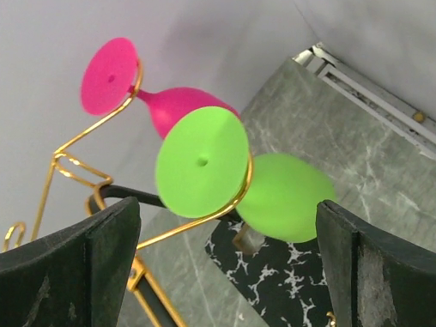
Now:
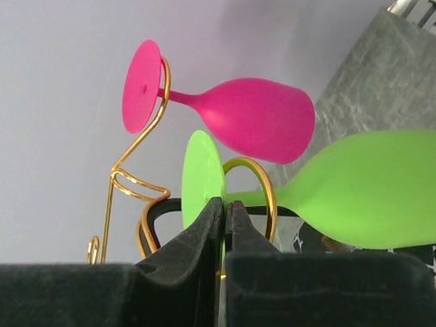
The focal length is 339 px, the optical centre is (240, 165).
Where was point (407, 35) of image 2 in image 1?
[306, 80]
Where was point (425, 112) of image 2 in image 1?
[318, 138]
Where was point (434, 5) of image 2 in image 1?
[325, 62]
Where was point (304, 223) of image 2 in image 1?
[216, 228]
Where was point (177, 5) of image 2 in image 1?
[133, 16]
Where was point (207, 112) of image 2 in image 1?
[156, 111]
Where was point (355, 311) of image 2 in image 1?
on the gripper
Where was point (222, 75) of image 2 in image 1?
[158, 86]
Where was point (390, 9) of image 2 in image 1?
[294, 59]
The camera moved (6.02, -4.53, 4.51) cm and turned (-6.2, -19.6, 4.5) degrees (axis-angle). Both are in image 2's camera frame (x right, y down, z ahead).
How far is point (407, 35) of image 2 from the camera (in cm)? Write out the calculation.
In image 1: (306, 80)
Lens distortion: small
Corrected for the turn = (306, 80) rotated by (6.2, 19.6, -4.5) degrees = (436, 13)
Shift in x = 436 - 407 = 29 px
Pixels from centre = 436 - 240 = 196 px
Depth = (focal length × move right - pixels from centre × move ahead) / shift = (339 × 6.02 - 196 × 4.51) / 29 = (2040.78 - 883.96) / 29 = 1156.82 / 29 = 39.9 cm
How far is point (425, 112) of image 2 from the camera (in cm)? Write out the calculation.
In image 1: (318, 138)
Lens distortion: small
Corrected for the turn = (318, 138) rotated by (6.2, 19.6, -4.5) degrees = (455, 81)
Shift in y = 81 - 112 = -31 px
Pixels from centre = 81 - 165 = -84 px
Depth = (focal length × move down - pixels from centre × move ahead) / shift = (339 × (-4.53) - (-84) × 4.51) / (-31) = (-1535.67 - (-378.84)) / (-31) = -1156.83 / (-31) = 37.3 cm
